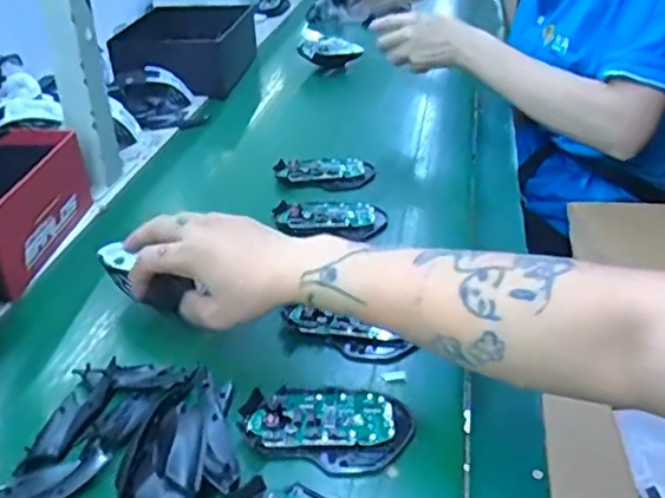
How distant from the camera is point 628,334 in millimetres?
368

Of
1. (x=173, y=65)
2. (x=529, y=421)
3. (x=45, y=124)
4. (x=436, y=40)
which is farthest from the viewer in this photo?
(x=173, y=65)

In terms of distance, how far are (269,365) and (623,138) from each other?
1.592 feet

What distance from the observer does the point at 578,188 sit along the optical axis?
958 millimetres

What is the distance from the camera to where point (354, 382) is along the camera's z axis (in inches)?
21.01

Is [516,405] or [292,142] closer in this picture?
[516,405]

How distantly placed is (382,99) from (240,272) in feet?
2.386

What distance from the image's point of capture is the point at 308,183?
0.773 metres

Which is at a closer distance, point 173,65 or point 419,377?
point 419,377

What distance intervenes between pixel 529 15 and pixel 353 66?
0.290 meters

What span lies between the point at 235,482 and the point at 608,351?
9.44 inches

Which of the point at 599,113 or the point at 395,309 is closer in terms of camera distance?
the point at 395,309

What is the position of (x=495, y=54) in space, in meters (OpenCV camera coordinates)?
(0.194, -0.231, 0.804)

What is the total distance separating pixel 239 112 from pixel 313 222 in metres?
0.430

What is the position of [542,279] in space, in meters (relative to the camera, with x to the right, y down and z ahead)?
(0.124, 0.018, 0.400)

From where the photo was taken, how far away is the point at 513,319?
398 mm

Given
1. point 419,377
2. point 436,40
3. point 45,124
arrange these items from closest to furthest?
point 419,377, point 45,124, point 436,40

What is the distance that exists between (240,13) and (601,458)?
0.830 m

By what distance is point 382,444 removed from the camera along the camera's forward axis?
1.485 feet

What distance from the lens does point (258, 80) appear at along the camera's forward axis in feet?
3.603

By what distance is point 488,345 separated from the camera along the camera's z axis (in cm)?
40.8

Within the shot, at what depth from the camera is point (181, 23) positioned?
1079 mm

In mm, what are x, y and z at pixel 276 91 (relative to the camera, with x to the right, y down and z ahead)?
(-90, -255, 1083)
